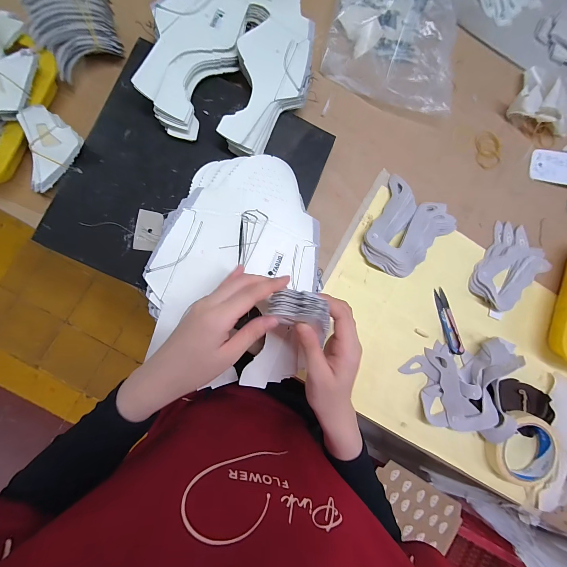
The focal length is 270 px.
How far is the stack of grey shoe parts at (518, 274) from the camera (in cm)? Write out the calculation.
Edge pixels: (525, 232), (469, 291)
Real size ≈ 12.6 cm
Apparent size = √((525 − 469)² + (291 − 232)²) = 81 px
Depth = focal length × real size / apparent size = 270 × 12.6 / 81 = 42.0 cm
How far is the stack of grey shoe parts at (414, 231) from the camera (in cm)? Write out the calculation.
Edge pixels: (440, 203), (395, 277)
Real size ≈ 13.1 cm
Apparent size = √((440 − 395)² + (277 − 203)²) = 87 px
Depth = focal length × real size / apparent size = 270 × 13.1 / 87 = 40.7 cm
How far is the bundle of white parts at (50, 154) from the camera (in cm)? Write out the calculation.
Edge pixels: (29, 106), (47, 190)
Real size ≈ 10.8 cm
Apparent size = √((47 − 29)² + (190 − 106)²) = 86 px
Depth = focal length × real size / apparent size = 270 × 10.8 / 86 = 33.9 cm
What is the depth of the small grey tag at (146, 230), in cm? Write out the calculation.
Edge pixels: (152, 211), (144, 251)
Real size ≈ 5.3 cm
Apparent size = √((152 − 144)² + (251 − 211)²) = 41 px
Depth = focal length × real size / apparent size = 270 × 5.3 / 41 = 34.9 cm
